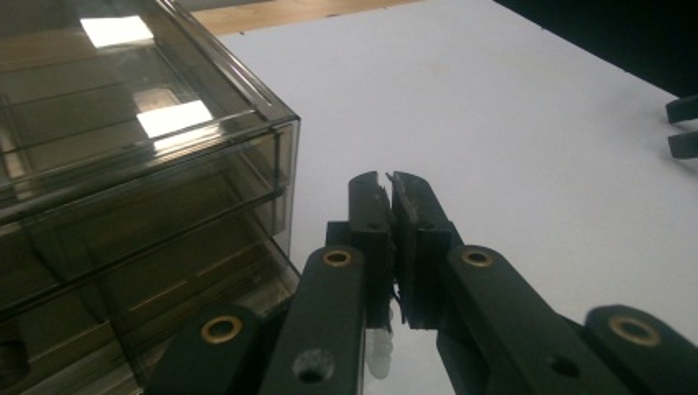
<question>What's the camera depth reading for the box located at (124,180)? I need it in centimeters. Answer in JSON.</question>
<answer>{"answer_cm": 9.8}</answer>
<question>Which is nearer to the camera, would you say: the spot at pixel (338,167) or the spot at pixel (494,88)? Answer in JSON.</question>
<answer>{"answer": "spot at pixel (338,167)"}</answer>
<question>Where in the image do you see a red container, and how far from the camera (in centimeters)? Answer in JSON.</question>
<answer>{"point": null, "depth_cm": null}</answer>
